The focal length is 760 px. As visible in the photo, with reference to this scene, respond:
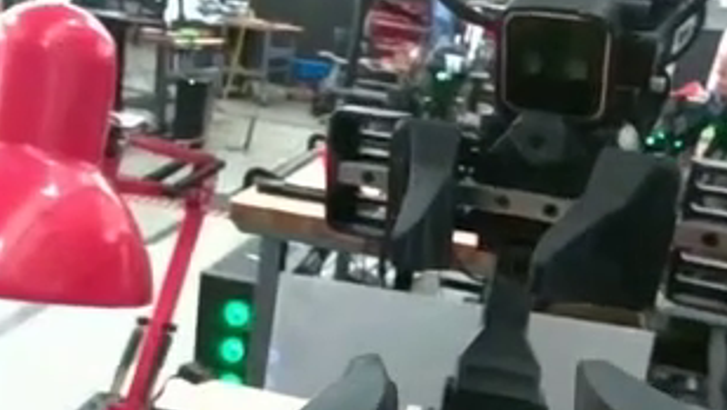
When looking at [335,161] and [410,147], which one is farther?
[335,161]

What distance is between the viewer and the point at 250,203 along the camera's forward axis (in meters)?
1.75

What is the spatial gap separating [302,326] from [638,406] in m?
1.64

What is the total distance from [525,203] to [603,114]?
4.8 centimetres

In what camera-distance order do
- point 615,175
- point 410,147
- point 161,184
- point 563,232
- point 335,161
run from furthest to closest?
point 161,184 → point 335,161 → point 410,147 → point 615,175 → point 563,232

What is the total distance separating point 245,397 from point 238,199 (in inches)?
39.05

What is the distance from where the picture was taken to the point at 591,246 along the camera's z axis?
0.25 metres

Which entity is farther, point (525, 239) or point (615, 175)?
point (525, 239)

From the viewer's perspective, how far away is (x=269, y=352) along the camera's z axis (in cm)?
173.2

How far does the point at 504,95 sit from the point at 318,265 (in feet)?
4.69

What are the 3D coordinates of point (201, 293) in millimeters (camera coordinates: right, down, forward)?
(-479, 266, 2300)

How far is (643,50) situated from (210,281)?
6.815 feet

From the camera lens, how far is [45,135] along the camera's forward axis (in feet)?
1.15

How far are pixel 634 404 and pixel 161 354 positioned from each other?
569mm

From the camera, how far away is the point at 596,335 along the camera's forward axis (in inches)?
64.21

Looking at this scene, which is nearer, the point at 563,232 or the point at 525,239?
the point at 563,232

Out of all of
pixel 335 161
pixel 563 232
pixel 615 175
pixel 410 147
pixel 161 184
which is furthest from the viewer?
pixel 161 184

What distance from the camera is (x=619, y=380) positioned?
0.296 feet

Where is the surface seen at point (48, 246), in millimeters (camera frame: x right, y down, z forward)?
(-129, 18, 323)

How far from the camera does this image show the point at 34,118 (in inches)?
13.79

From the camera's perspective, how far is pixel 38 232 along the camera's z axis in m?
0.33

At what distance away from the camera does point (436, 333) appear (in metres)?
1.63

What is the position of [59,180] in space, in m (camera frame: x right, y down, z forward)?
(-0.131, -0.010, 0.342)
